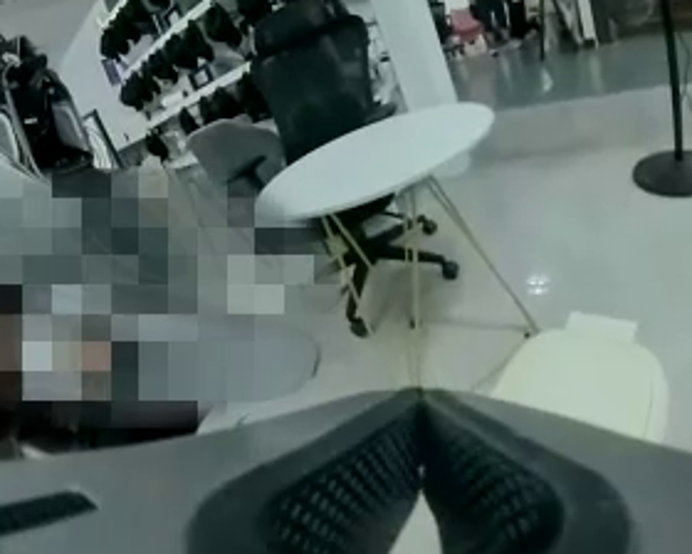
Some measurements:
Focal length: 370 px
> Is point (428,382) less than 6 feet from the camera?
Yes
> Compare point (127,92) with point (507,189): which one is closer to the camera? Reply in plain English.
Point (507,189) sits closer.
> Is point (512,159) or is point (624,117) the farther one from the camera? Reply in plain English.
That would be point (512,159).
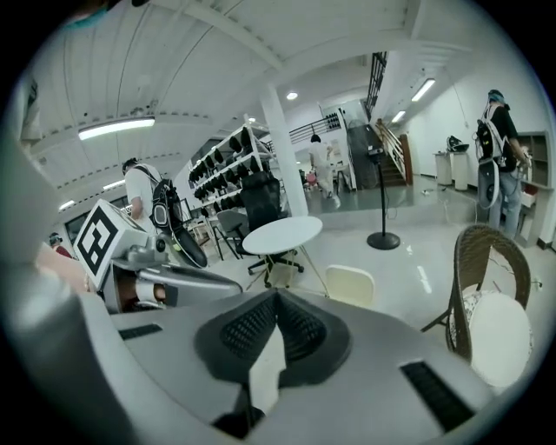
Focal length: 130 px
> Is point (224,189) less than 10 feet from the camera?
Yes
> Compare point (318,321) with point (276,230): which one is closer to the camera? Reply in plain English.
Point (318,321) sits closer.
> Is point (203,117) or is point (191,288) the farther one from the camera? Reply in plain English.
That would be point (203,117).
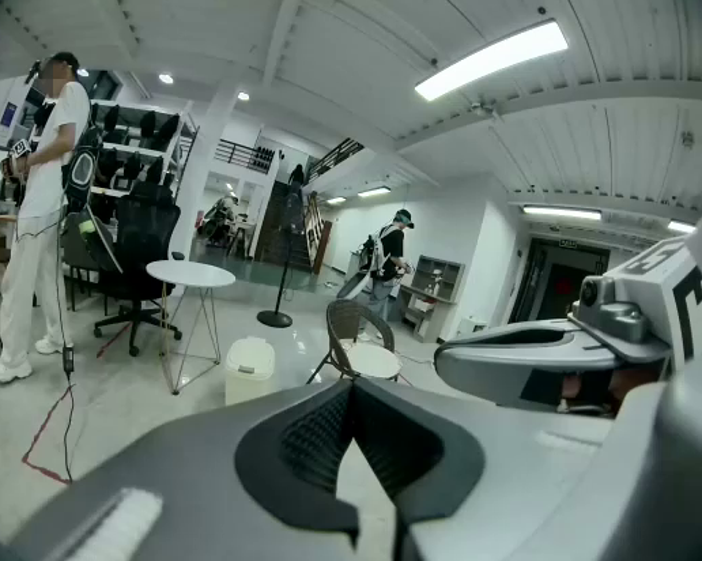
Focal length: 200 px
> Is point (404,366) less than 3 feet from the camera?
No
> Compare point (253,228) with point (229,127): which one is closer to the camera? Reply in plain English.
Point (253,228) sits closer.
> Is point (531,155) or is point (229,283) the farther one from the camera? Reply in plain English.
That would be point (531,155).
